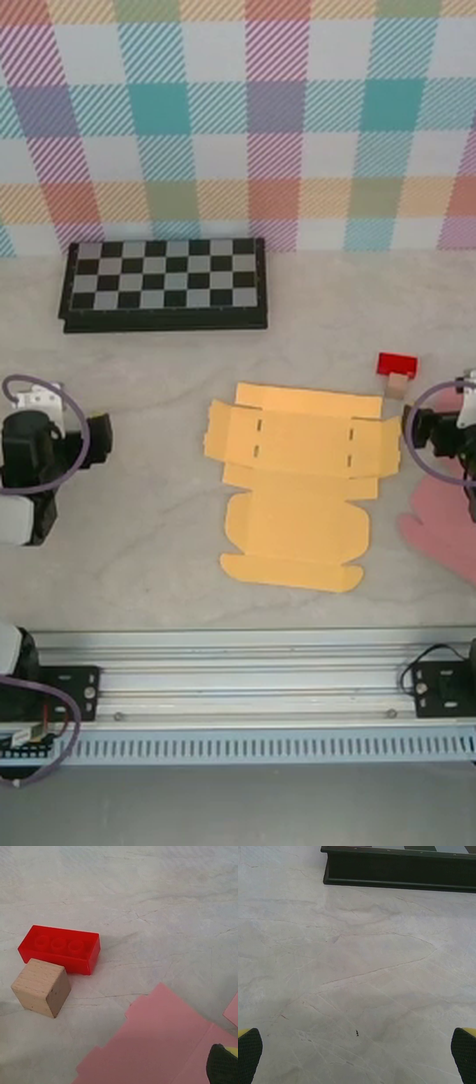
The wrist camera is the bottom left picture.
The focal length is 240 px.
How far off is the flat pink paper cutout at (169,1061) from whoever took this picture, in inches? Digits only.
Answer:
5.8
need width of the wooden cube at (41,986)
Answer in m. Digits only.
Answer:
0.041
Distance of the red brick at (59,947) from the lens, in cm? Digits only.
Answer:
20.0
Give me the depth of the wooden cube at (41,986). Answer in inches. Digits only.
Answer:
6.7
